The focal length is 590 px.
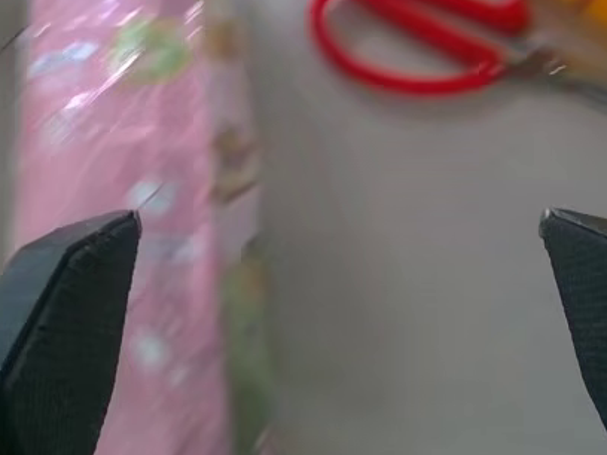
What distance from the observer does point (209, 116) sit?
6.22 inches

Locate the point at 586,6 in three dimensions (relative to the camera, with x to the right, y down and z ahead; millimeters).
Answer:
(108, -85, 223)

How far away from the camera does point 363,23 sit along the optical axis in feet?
0.786

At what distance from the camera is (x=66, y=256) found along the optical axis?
0.074 metres

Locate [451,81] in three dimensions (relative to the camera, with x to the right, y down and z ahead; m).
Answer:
(0.056, -0.056, 0.222)

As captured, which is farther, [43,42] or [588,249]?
[43,42]

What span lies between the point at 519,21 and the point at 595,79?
0.037m

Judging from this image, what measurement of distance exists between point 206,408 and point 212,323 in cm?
1.9

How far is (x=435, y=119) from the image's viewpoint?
0.221 meters

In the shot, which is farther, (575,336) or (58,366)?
(575,336)

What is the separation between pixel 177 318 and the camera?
0.443 feet

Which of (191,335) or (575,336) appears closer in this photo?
(575,336)

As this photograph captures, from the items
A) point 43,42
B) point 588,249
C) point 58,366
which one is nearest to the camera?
point 58,366

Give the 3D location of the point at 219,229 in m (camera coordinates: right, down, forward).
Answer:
(-0.022, 0.001, 0.150)

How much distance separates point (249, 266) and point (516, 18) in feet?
0.495

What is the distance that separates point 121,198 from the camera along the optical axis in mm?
147

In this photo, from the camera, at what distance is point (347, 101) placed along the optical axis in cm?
22.4

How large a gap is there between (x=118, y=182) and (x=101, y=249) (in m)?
0.069

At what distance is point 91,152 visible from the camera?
0.153m

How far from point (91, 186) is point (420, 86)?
5.12 inches

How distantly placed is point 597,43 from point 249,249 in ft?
0.556

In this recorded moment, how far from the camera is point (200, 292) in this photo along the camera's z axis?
0.138 m

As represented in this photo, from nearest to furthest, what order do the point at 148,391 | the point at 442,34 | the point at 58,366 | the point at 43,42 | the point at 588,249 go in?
the point at 58,366, the point at 588,249, the point at 148,391, the point at 43,42, the point at 442,34
